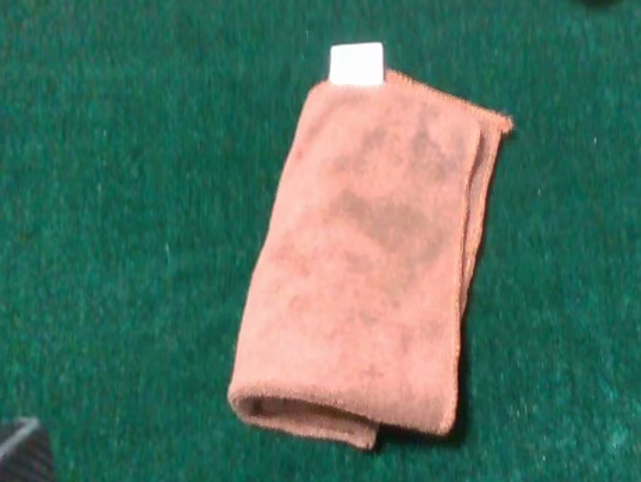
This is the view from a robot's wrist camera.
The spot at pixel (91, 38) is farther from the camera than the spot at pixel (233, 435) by 8.1 centimeters.
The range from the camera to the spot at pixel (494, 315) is 38.4 centimeters.
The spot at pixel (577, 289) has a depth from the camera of 38.9 centimeters.
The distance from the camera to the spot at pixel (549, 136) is 42.1 centimeters.
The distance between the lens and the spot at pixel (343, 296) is 35.6 centimeters.
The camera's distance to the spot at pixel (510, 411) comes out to 36.8 centimeters.
